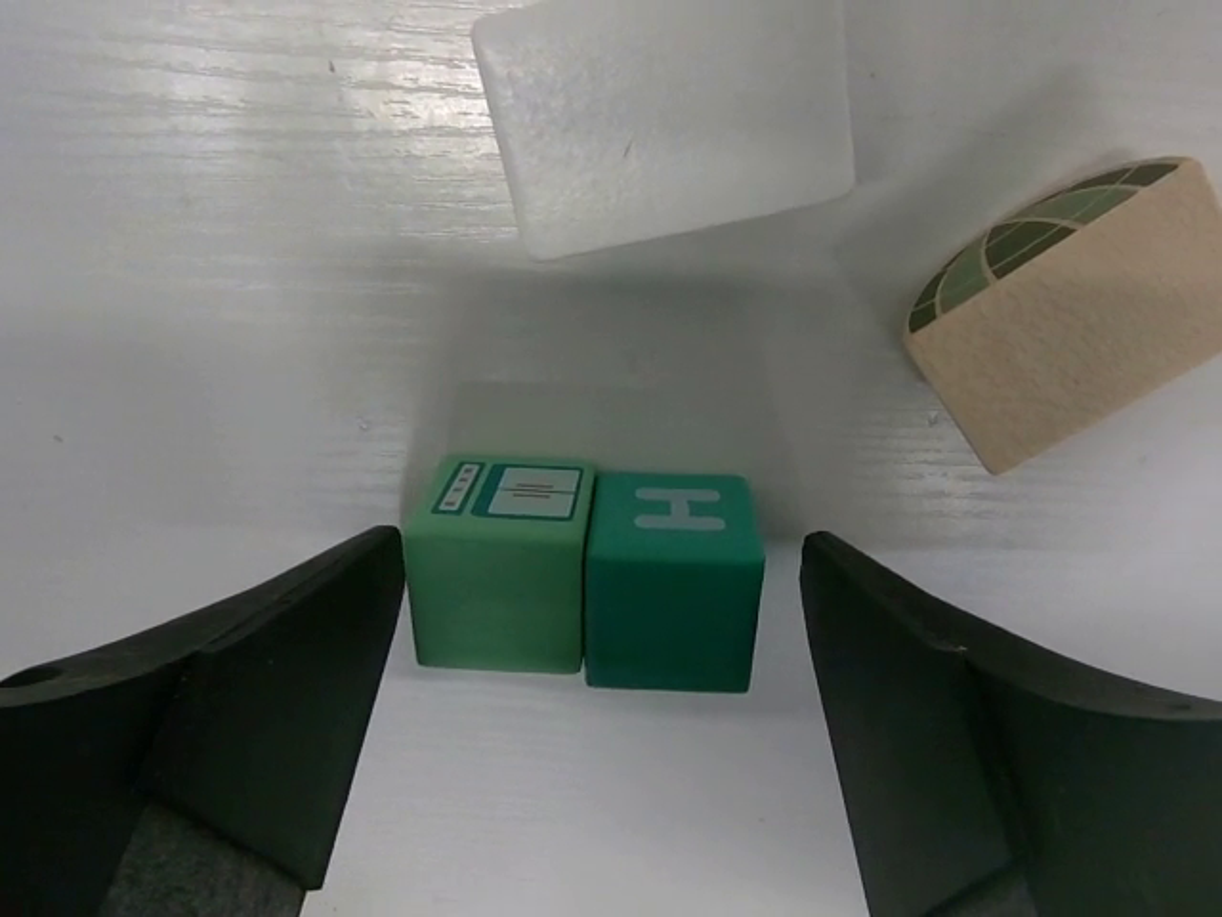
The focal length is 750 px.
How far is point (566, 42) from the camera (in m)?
0.090
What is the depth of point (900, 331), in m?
0.133
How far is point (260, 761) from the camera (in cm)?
9.4
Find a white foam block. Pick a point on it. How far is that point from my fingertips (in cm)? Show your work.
Where the fingertips would meet: at (598, 549), depth ≈ 14.9 cm
White foam block: at (652, 119), depth ≈ 9.3 cm
Forward = object depth - fingertip depth = 9.3 - 14.9 = -5.6 cm
Right of the fingertips ≈ 0.9 cm
Down from the fingertips ≈ -6.1 cm
Straight-line distance = √(forward² + right² + down²) = √((-5.6)² + 0.9² + (-6.1)²) = 8.3 cm
